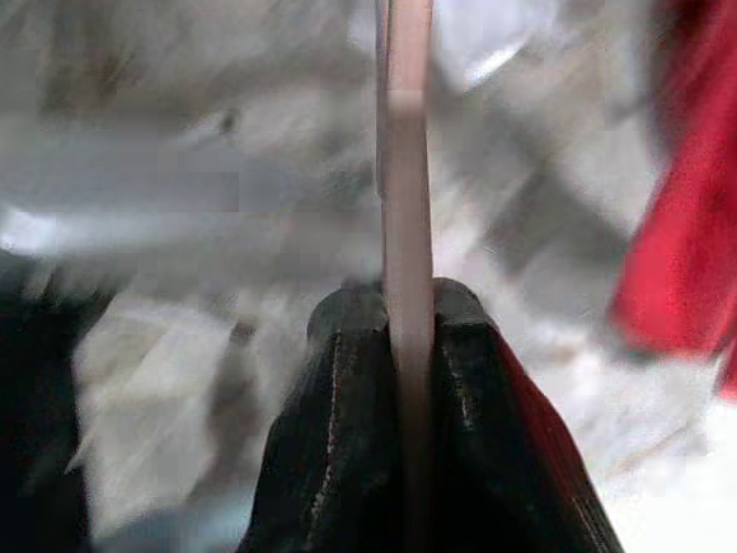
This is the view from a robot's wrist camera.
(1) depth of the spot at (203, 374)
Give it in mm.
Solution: 912
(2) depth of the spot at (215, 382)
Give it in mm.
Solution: 903
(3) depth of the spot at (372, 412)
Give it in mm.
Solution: 61
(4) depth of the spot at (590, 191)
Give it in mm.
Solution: 769
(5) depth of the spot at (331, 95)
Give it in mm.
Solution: 980
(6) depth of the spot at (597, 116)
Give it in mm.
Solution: 807
